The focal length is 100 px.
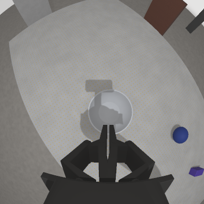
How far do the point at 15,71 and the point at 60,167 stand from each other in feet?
3.568

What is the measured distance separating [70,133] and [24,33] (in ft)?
1.616

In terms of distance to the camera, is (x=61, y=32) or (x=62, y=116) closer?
(x=62, y=116)

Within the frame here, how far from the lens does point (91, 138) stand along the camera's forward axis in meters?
0.277

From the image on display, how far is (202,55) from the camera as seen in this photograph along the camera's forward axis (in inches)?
54.31

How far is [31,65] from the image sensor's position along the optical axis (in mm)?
298

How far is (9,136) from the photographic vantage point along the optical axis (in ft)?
3.132

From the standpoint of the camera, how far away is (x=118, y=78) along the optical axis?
1.007 feet

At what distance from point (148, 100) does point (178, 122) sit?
152 millimetres

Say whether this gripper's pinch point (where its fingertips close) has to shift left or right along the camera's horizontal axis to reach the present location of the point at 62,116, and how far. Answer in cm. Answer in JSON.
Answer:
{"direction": "left", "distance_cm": 12.1}

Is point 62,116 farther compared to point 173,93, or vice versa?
point 173,93

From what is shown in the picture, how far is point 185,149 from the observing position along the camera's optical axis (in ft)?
0.933

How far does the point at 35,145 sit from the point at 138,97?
1220mm

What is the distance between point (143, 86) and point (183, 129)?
190 millimetres

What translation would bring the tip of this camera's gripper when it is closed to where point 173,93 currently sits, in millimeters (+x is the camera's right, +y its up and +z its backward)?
(245, 74, -162)

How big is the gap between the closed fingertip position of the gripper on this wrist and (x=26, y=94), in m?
0.297

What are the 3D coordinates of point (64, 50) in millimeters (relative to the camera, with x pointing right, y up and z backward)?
(-128, 173, -312)

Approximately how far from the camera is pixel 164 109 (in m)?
0.302

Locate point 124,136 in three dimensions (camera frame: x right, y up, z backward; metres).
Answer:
(0.064, -0.099, -0.283)

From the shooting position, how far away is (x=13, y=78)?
1070mm

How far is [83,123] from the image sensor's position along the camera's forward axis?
0.282 meters

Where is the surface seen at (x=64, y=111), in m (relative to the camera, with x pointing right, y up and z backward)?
(-0.106, -0.028, -0.283)

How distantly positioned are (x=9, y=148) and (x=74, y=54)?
152.8cm
